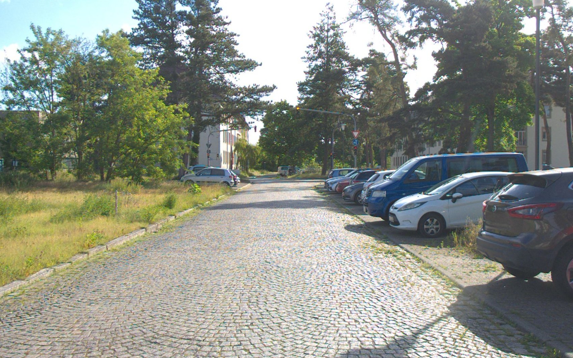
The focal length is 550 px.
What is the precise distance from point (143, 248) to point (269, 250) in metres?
2.78

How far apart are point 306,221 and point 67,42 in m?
25.9

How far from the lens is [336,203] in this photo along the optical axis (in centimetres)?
2542

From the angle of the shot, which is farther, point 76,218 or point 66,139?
point 66,139

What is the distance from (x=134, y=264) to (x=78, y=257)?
3.99ft

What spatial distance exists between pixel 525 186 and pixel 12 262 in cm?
757

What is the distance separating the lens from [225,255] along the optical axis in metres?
9.83

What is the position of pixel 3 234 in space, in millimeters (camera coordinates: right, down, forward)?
(-6031, 1120, 11774)

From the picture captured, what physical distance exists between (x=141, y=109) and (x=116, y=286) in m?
29.4

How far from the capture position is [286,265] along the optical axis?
8.61m

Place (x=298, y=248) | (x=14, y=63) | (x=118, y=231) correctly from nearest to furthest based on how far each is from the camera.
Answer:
(x=298, y=248)
(x=118, y=231)
(x=14, y=63)

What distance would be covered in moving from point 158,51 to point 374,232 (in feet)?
148

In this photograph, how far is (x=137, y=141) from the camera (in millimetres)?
34797

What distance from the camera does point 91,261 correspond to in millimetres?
9760

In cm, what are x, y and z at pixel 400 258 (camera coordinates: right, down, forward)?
(212, 141, 1011)

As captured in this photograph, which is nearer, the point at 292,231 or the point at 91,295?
the point at 91,295

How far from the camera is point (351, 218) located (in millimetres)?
18148

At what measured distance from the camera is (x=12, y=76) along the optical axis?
3722cm

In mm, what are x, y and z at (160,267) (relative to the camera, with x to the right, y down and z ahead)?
(-1995, 1335, 8691)

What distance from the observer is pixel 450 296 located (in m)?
7.10

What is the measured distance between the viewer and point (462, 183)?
1315cm

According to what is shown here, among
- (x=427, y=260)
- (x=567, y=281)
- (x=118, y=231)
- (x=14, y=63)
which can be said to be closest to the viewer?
(x=567, y=281)
